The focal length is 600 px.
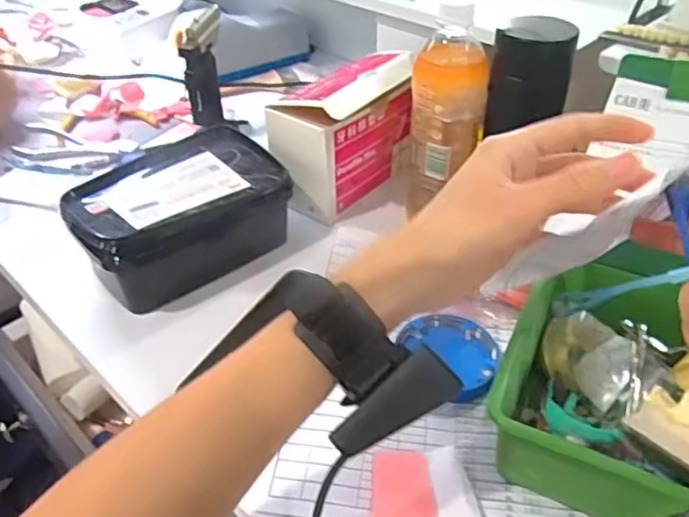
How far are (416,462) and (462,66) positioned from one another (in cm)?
31.3

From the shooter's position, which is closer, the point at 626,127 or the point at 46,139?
the point at 626,127

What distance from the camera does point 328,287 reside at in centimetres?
28.6

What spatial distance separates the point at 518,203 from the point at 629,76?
210 mm

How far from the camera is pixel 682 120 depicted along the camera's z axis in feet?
1.342

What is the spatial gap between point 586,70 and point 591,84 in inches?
0.55

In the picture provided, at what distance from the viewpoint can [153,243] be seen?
479 millimetres

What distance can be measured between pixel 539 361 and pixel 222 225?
0.915 feet

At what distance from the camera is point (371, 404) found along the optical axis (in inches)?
11.87

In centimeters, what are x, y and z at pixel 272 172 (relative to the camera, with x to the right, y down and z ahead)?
(-6.7, -8.0, 56.0)

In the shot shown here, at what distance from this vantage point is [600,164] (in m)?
0.283

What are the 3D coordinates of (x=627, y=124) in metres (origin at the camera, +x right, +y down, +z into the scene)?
(0.151, -0.072, 0.318)

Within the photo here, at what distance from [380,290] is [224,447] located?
104 millimetres

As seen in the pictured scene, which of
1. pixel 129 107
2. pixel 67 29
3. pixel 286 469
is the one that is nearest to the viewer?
pixel 286 469

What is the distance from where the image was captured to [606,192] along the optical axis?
28.0 cm

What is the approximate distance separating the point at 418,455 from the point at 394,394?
117mm

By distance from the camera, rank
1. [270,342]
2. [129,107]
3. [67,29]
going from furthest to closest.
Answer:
[67,29], [129,107], [270,342]

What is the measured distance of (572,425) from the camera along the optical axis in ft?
1.236

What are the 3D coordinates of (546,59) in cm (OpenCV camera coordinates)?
(16.3, -16.1, 48.3)

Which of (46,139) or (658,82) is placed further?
(46,139)

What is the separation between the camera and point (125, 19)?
37.47 inches

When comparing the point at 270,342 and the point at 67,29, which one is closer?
the point at 270,342

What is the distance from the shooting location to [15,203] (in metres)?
0.643
